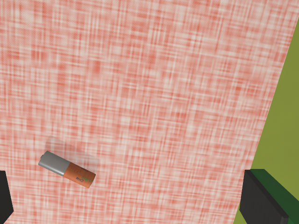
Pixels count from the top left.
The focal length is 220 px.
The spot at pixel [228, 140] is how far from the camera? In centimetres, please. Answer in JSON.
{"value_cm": 20.9}
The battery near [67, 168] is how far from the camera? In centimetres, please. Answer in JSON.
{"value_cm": 19.5}
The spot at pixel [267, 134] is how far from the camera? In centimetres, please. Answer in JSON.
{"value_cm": 20.9}
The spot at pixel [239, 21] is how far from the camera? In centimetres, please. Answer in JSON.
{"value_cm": 18.0}
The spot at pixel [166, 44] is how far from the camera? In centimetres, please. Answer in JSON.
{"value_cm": 18.2}
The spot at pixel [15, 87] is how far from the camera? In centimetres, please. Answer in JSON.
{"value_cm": 18.6}
